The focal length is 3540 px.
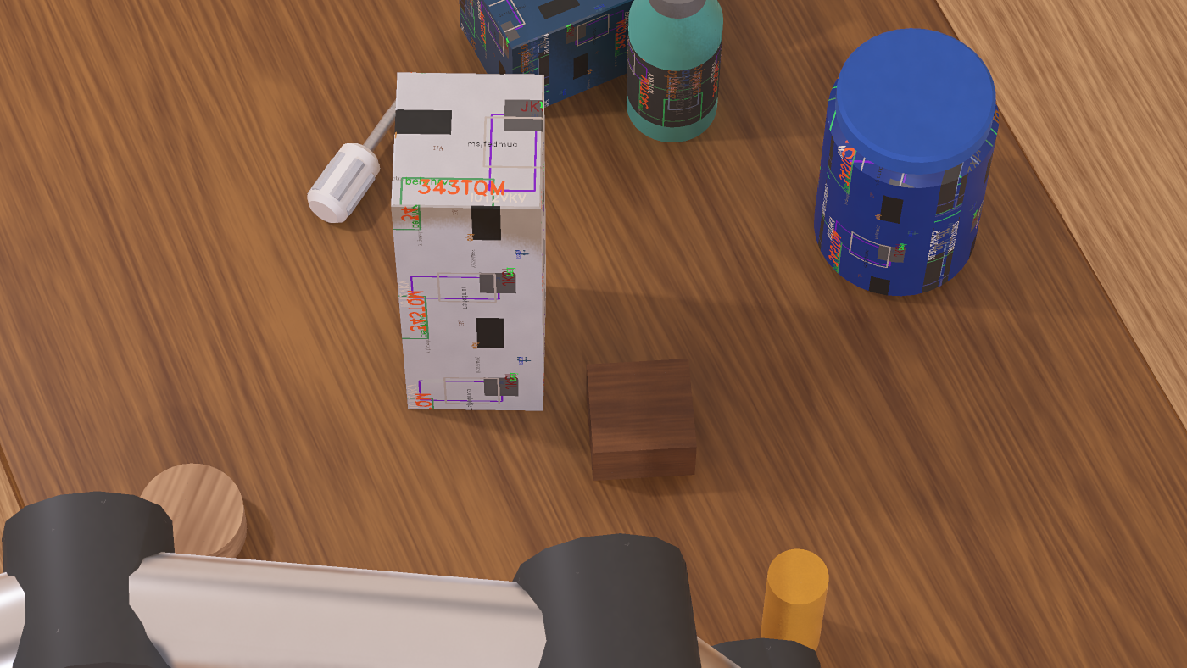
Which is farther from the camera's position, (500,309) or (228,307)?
(228,307)

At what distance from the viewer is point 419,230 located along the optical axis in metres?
1.62

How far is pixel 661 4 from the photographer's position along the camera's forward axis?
1.76 m

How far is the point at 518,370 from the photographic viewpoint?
5.702 ft

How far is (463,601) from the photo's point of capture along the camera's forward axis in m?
1.36

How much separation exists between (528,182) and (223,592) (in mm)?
306

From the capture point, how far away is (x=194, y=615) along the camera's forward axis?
4.520ft

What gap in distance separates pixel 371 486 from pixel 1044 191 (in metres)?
0.39

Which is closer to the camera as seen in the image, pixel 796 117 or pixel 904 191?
pixel 904 191

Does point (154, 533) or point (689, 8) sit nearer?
point (154, 533)

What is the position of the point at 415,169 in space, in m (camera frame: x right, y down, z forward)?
(-0.081, -0.075, 1.611)

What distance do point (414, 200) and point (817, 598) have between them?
26.6cm

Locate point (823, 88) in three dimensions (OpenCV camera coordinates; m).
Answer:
(0.122, -0.130, 1.869)

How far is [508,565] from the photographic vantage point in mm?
1735

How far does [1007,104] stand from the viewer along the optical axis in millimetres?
2902

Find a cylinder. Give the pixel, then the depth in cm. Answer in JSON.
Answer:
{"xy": [201, 509], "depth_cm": 172.4}

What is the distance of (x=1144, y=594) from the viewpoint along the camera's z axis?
1729mm

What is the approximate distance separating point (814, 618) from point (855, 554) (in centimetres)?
7.6

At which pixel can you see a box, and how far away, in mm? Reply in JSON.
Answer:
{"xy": [470, 239], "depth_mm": 1627}
